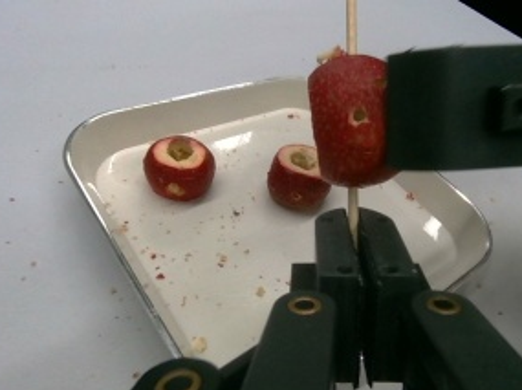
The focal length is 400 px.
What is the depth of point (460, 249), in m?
0.191
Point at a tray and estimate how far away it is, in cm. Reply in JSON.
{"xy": [207, 251], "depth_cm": 15.9}
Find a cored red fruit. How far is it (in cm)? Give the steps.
Position in the image: (178, 162)
Endpoints: (143, 168), (215, 168)
Apparent size = 215 − 143 = 72 px
True size ≈ 2.9 cm
Distance = focal length × true size ÷ apparent size = 400 × 2.9 ÷ 72 = 16.1 cm
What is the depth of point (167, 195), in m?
0.167
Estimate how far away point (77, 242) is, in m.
0.152
